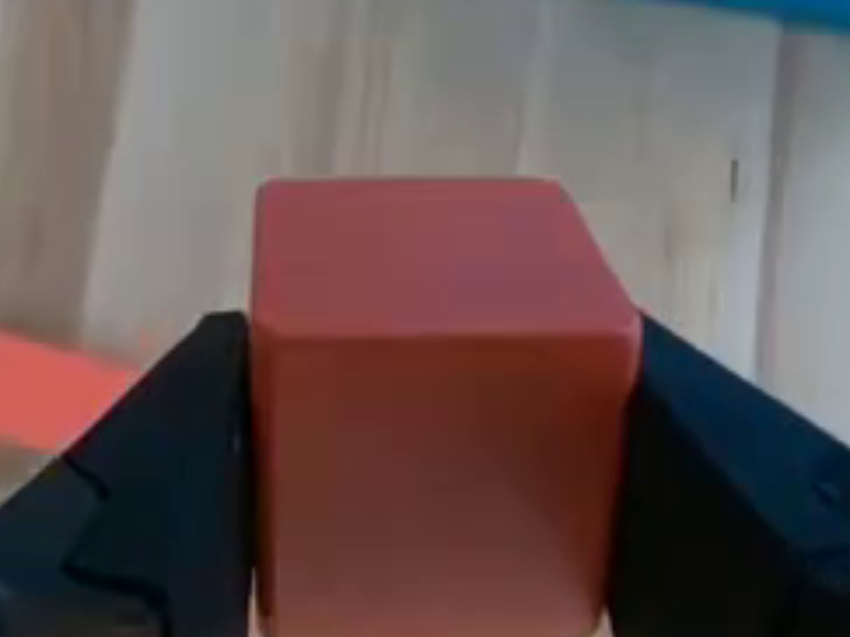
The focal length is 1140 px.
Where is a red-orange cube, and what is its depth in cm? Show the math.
Pixel: (435, 407)
Endpoints: (253, 412), (624, 412)
Apparent size = 624 - 253 = 371 px
Real size ≈ 2.8 cm
Distance from the camera = focal length × real size / apparent size = 1140 × 2.8 / 371 = 8.6 cm
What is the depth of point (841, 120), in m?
0.399
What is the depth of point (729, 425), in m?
0.079
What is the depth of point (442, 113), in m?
0.385
